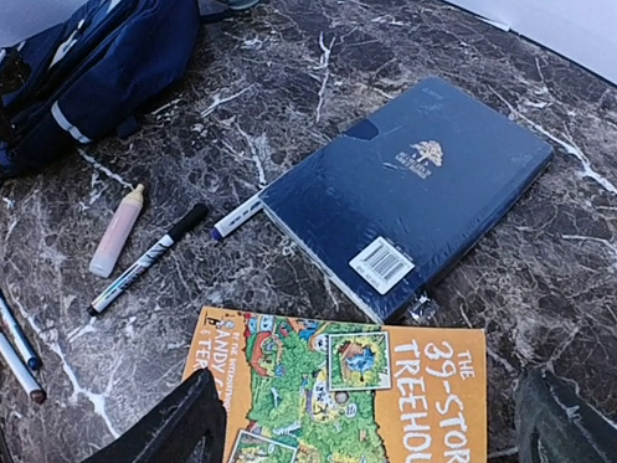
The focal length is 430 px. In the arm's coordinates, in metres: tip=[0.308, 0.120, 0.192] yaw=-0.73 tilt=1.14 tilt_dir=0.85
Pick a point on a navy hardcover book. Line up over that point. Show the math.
Navy hardcover book: pixel (387, 204)
Where the gripper would land: (384, 446)
Offset right in the picture ≈ 0.006 m
Offset up in the picture ≈ 0.177 m
Picture right, in the arm's axes = (cos(yaw), sin(yaw)) = (cos(-0.73), sin(-0.73)) = (0.745, -0.667)
Picture up, in the arm's axes = (-sin(yaw), cos(yaw)) = (0.667, 0.745)
Move = offset right × picture right + offset up × picture up = 0.006 × (0.745, -0.667) + 0.177 × (0.667, 0.745) = (0.123, 0.128) m
Goal = tip + move = (0.308, 0.120) + (0.123, 0.128) = (0.431, 0.248) m
Distance to move = √(0.123² + 0.128²) = 0.178 m
Lined up before the move (within 0.02 m)? 0.178 ≥ 0.02, so no
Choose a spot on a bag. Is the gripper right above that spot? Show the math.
Bag: pixel (78, 80)
Where the gripper would land: (384, 446)
Offset right in the picture ≈ -0.312 m
Offset up in the picture ≈ 0.301 m
Picture right, in the arm's axes = (cos(yaw), sin(yaw)) = (cos(-0.73), sin(-0.73)) = (0.745, -0.667)
Picture up, in the arm's axes = (-sin(yaw), cos(yaw)) = (0.667, 0.745)
Move = offset right × picture right + offset up × picture up = -0.312 × (0.745, -0.667) + 0.301 × (0.667, 0.745) = (-0.032, 0.432) m
Goal = tip + move = (0.308, 0.120) + (-0.032, 0.432) = (0.276, 0.552) m
Distance to move = √((-0.032)² + 0.432²) = 0.433 m
Lined up (within 0.02 m)? 0.433 ≥ 0.02, so no
